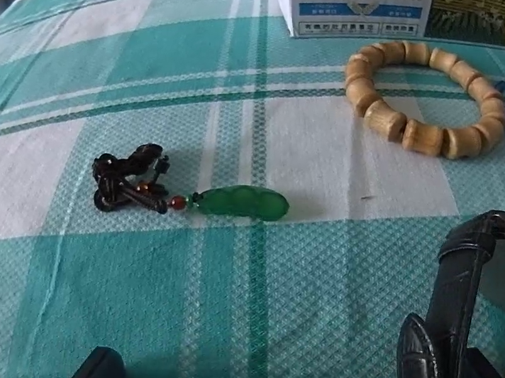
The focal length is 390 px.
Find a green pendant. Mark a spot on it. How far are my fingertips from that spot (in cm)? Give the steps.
Where the fingertips would meet: pixel (283, 343), depth ≈ 13.1 cm
Green pendant: pixel (237, 201), depth ≈ 13.9 cm
Forward = object depth − fingertip depth = 13.9 − 13.1 = 0.8 cm
Right of the fingertips ≈ -1.7 cm
Down from the fingertips ≈ -4.9 cm
Total distance = √(forward² + right² + down²) = √(0.8² + (-1.7)² + (-4.9)²) = 5.2 cm
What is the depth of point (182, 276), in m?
0.128
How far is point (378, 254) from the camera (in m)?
0.131
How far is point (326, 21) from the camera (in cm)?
20.3
